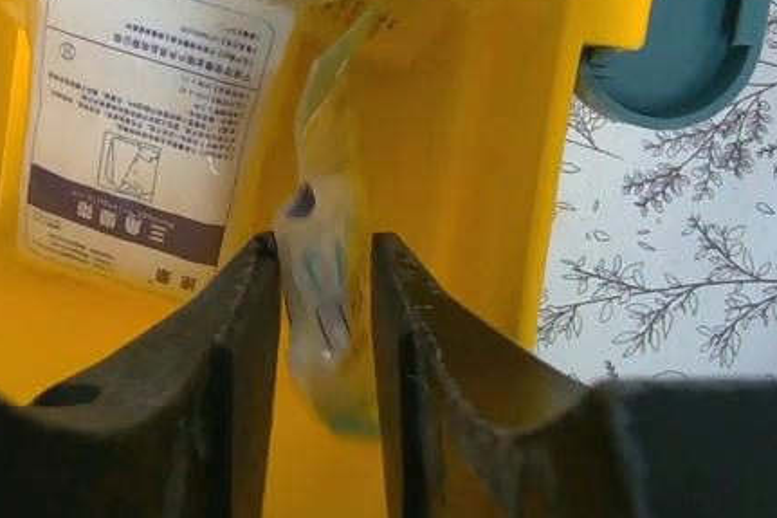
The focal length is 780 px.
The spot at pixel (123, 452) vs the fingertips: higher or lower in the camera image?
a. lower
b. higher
a. lower
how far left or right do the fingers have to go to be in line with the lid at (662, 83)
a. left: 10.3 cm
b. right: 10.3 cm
b. right: 10.3 cm
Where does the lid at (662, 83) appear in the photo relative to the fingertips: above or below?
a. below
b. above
b. above
